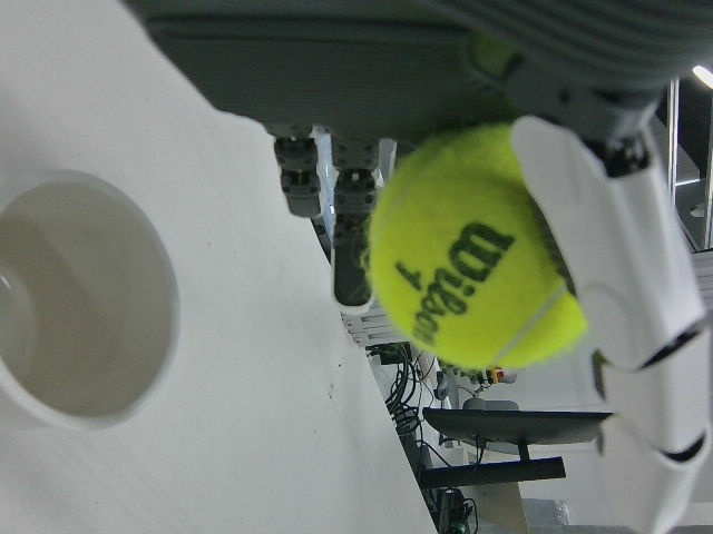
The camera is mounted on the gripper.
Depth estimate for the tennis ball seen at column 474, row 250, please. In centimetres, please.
10.1 centimetres

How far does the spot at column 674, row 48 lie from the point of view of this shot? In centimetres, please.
6.1 centimetres

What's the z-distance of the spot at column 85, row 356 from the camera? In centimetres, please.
24.4 centimetres

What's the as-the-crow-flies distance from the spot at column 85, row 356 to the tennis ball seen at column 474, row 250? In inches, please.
8.4 inches

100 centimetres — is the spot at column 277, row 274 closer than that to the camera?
Yes

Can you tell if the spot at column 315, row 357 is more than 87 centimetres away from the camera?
No

